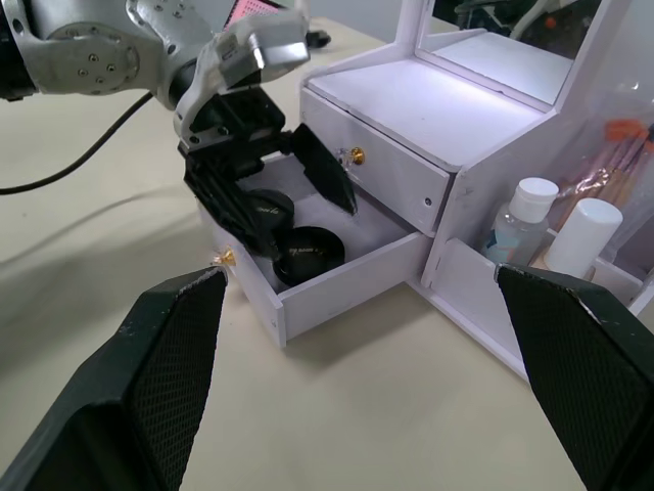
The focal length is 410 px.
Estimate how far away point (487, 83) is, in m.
0.344
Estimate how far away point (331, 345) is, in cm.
28.7
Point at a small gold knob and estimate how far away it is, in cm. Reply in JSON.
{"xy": [228, 258], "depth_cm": 29.3}
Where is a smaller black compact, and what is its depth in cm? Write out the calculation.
Position in the image: (312, 251)
Opposite edges: (274, 265), (337, 238)
Apparent size = sqrt((337 - 274)^2 + (265 - 238)^2) = 69 px
Physical size: about 5.0 cm
Distance = focal length * physical size / apparent size = 410 * 5.0 / 69 = 29.7 cm
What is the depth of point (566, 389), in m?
0.075
